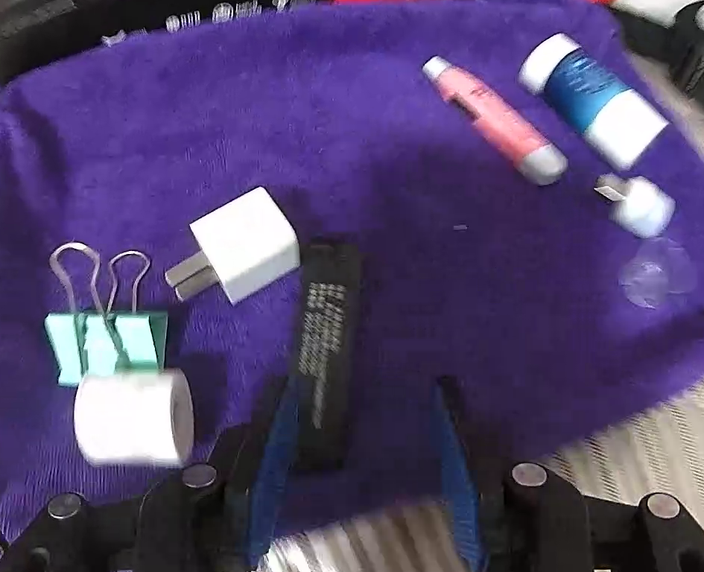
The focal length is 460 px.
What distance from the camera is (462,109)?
208 mm

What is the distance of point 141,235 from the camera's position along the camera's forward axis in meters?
0.171

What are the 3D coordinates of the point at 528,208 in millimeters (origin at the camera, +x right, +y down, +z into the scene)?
(78, -34, 189)

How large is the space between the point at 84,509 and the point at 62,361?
9.0 centimetres

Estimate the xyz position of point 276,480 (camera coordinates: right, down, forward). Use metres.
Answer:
(-0.016, 0.041, 0.090)

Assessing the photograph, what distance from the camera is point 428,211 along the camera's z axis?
7.27 inches

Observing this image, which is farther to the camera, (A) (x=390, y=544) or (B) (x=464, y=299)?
(B) (x=464, y=299)

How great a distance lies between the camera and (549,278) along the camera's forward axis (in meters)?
0.175

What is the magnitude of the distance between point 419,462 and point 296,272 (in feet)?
0.264

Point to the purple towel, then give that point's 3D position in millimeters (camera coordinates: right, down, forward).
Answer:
(295, 105), at (-27, -86, 204)

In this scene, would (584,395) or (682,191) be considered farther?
(682,191)

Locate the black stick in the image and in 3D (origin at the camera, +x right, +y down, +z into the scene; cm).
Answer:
[326, 355], at (-0.8, 2.2, 14.5)

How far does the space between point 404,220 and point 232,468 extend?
126 mm

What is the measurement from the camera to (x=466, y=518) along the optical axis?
0.076m

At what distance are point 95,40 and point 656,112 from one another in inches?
12.12

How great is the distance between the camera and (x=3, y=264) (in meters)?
0.138

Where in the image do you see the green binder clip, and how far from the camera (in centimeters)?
(107, 344), 13.3 centimeters

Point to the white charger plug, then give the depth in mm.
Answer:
(246, 255), 142 mm

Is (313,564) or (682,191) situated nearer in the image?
(313,564)

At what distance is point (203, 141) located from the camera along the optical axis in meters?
0.193

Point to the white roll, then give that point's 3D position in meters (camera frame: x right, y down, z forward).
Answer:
[134, 418], at (-0.062, 0.038, 0.116)

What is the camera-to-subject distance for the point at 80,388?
11.7cm
